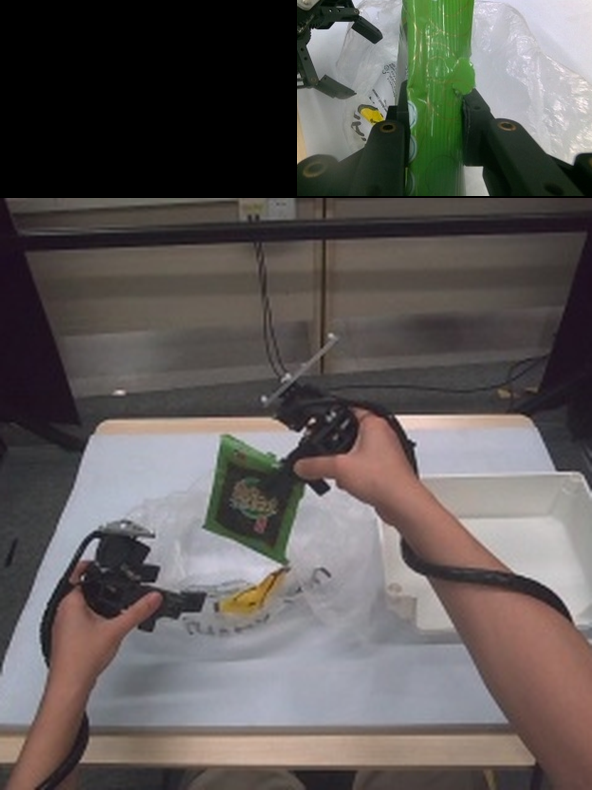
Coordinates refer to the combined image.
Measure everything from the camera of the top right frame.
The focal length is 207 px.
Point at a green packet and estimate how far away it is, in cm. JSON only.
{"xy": [436, 54], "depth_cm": 8.0}
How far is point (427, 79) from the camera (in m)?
0.079
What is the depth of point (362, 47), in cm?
29.3
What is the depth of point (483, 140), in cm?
7.5
